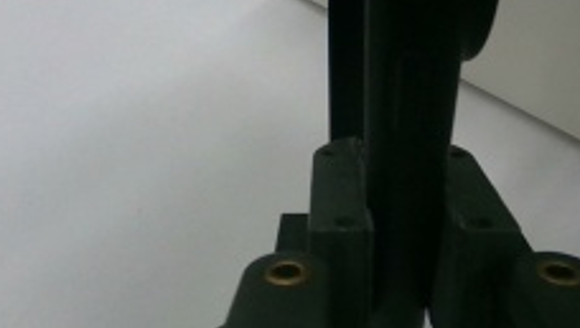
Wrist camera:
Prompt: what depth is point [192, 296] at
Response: Point [192, 296] sits 0.211 m from the camera.

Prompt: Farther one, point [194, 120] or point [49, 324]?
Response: Between point [194, 120] and point [49, 324], the object deeper in the scene is point [194, 120].

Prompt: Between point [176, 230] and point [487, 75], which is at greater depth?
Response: Given point [176, 230] and point [487, 75], the farther one from the lens is point [487, 75].

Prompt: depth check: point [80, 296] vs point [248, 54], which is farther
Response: Measured from the camera, the farther of point [80, 296] and point [248, 54] is point [248, 54].

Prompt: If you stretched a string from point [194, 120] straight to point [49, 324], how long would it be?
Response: From point [194, 120] to point [49, 324] it is 0.110 m.

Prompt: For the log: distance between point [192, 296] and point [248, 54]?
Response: The direct distance between point [192, 296] and point [248, 54] works out to 0.147 m.

